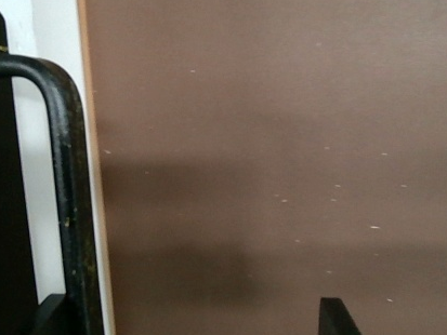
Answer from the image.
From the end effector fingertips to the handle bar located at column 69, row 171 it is 8 centimeters.
